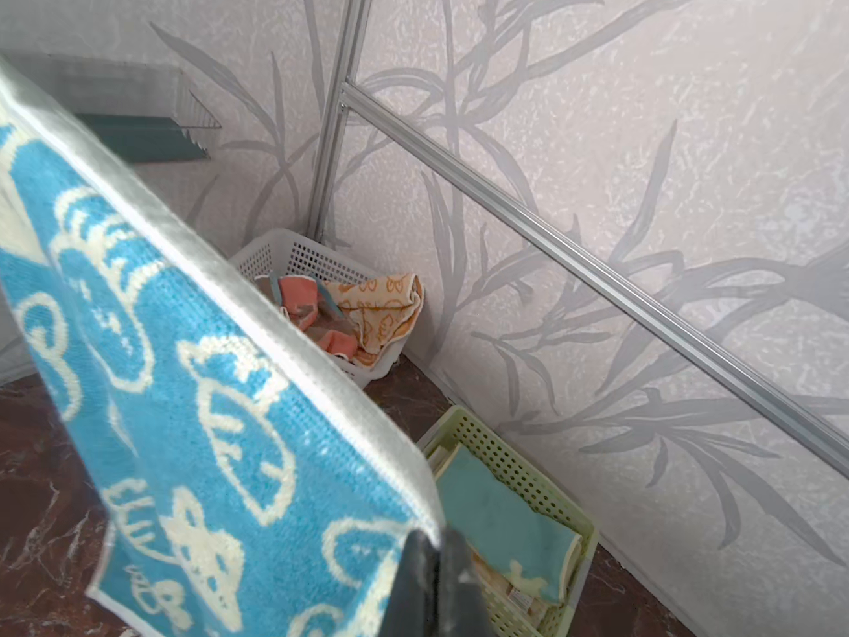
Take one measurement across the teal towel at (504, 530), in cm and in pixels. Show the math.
Physical span ≈ 11.7 cm
Opposite edges: (483, 559), (526, 502)
Span in pixels = √((526 − 483)² + (559 − 502)²) = 71 px
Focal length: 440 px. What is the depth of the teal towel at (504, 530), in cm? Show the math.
Depth = focal length × physical span ÷ span in pixels = 440 × 11.7 ÷ 71 = 72.5 cm
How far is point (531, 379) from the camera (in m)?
0.817
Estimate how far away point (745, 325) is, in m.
0.583
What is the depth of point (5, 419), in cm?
60.0
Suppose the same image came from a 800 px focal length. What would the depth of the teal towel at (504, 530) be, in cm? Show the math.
Depth = focal length × physical span ÷ span in pixels = 800 × 11.7 ÷ 71 = 131.8 cm
